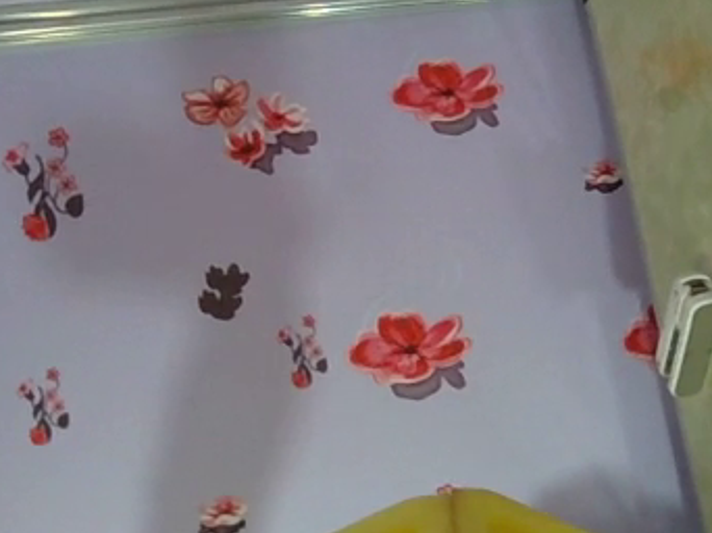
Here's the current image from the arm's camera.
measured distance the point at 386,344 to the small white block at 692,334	31.1 centimetres
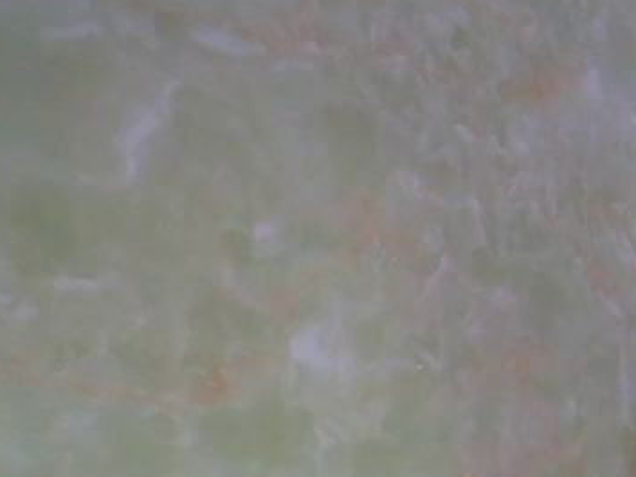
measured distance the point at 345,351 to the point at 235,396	5.3 centimetres
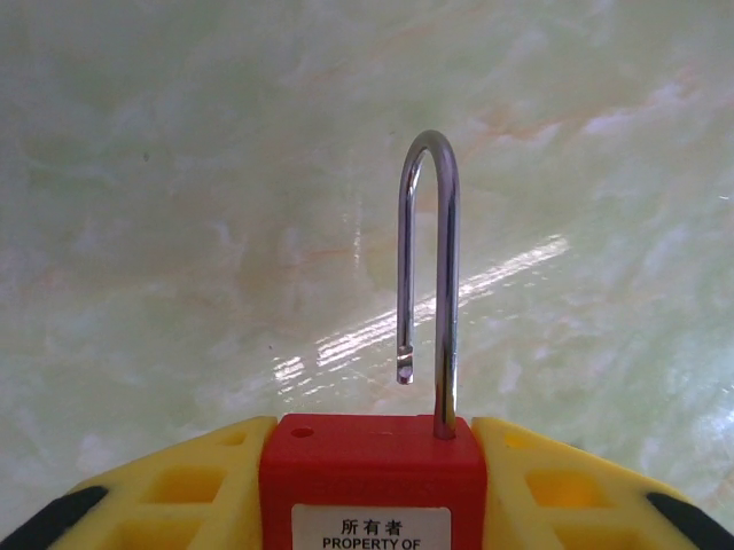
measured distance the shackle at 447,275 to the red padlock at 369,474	3.7 centimetres
